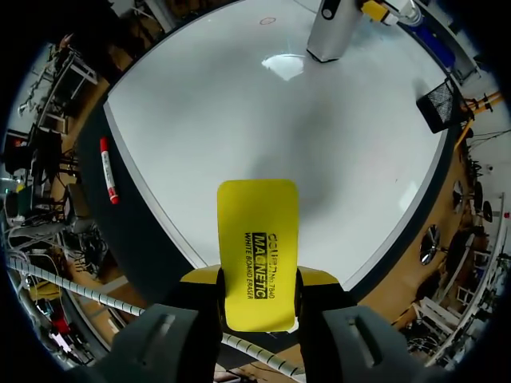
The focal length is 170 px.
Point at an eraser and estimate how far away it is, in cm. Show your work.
Position in the image: (257, 231)
Edge pixels: (219, 255), (298, 255)
Size in pixels = 298 - 219 = 79 px
Real size ≈ 4.4 cm
Distance = focal length * real size / size in pixels = 170 * 4.4 / 79 = 9.5 cm
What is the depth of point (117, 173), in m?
0.206
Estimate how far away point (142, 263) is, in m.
0.203
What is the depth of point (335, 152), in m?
0.185
